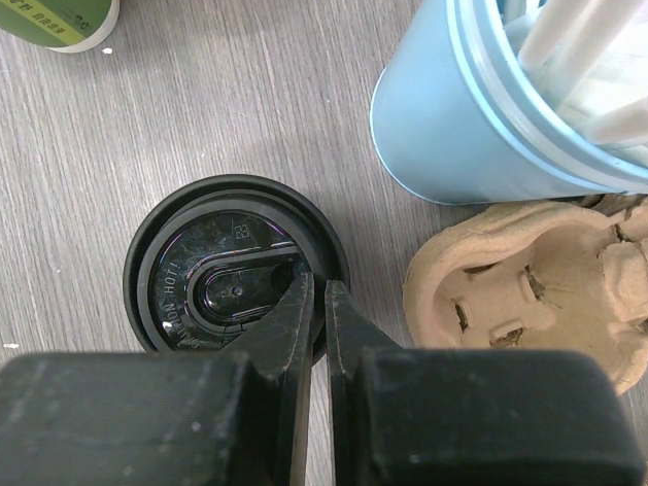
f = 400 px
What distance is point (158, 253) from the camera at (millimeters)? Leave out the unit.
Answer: 148
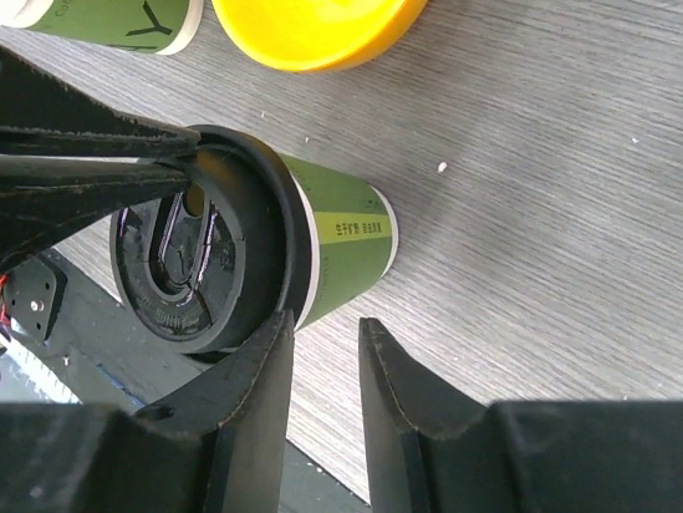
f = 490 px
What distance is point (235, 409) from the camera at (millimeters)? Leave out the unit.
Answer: 76
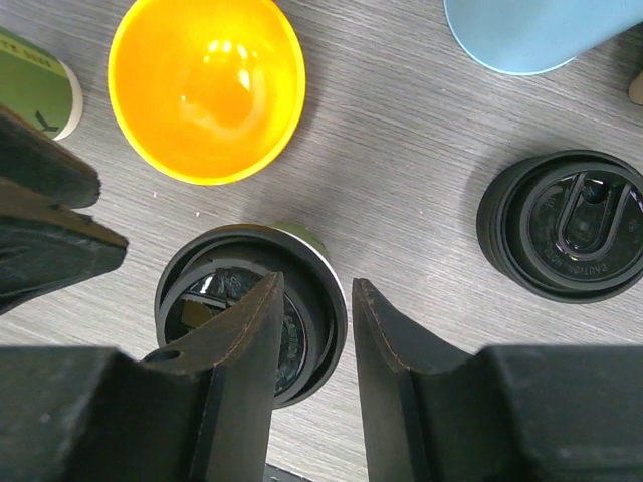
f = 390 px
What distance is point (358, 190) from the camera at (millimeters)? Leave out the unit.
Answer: 275
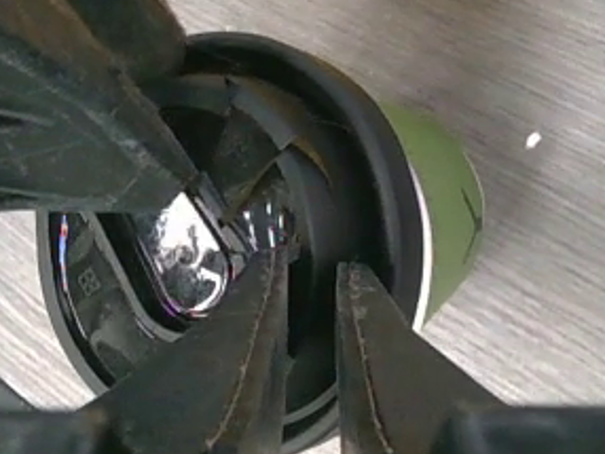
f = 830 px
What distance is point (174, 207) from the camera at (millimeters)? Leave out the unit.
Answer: 157
